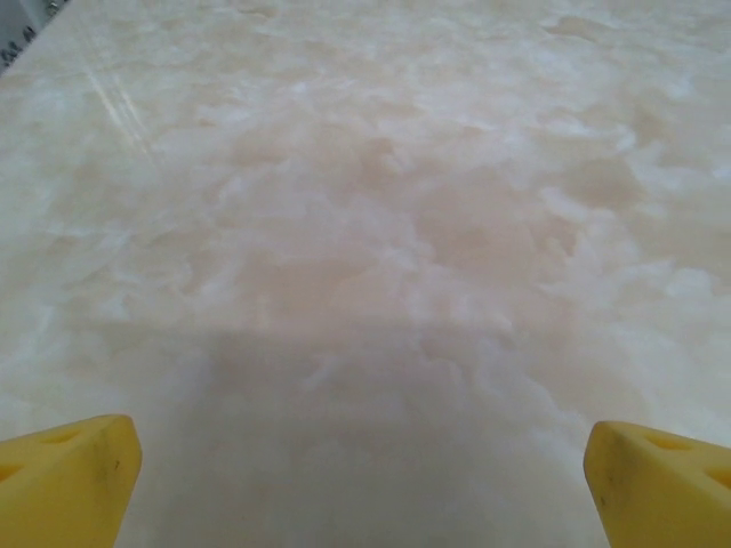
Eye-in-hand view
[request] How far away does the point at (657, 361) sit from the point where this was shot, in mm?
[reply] 164
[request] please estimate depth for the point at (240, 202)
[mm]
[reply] 215
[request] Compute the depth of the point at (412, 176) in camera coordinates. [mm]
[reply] 222
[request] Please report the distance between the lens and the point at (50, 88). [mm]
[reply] 274
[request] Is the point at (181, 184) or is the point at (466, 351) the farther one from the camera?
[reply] point at (181, 184)
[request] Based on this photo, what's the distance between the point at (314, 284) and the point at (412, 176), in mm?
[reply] 77
